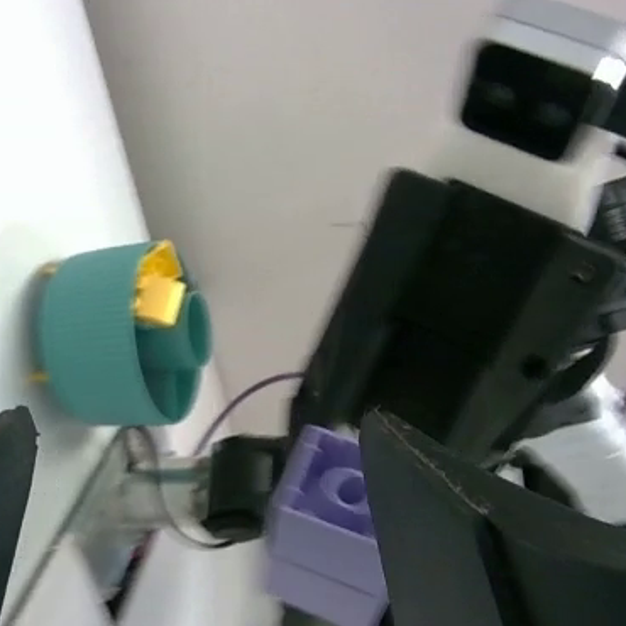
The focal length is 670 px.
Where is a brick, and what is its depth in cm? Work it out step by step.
Location: (327, 520)
Endpoints: (298, 439), (334, 623)
Size in the image = sqrt((334 - 298)^2 + (623 - 439)^2) = 187 px
True size ≈ 4.8 cm
Distance = focal length * true size / size in the image = 670 * 4.8 / 187 = 17.2 cm
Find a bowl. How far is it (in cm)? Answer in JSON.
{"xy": [92, 342], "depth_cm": 48.0}
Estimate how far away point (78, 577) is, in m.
0.54
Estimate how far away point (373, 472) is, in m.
0.14
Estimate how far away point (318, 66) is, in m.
0.69
